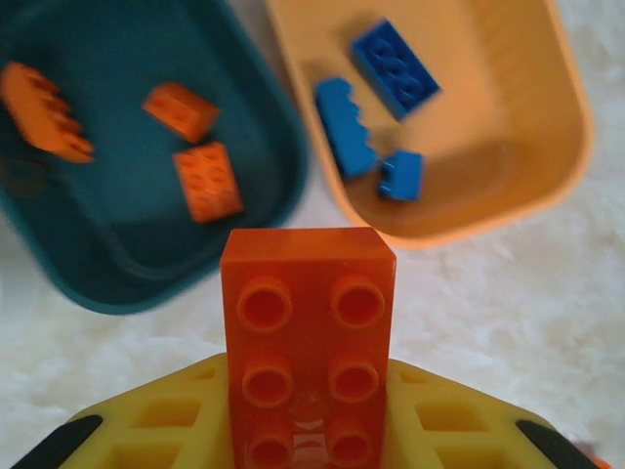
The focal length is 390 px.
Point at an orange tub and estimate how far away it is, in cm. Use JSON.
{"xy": [504, 137], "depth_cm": 28.3}
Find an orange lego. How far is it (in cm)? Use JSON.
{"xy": [309, 292], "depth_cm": 6.7}
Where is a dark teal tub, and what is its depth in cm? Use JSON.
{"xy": [107, 227], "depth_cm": 26.8}
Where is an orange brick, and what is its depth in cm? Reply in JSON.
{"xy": [179, 107], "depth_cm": 24.7}
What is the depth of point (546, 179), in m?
0.243
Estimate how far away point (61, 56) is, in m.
0.271
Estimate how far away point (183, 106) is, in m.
0.248
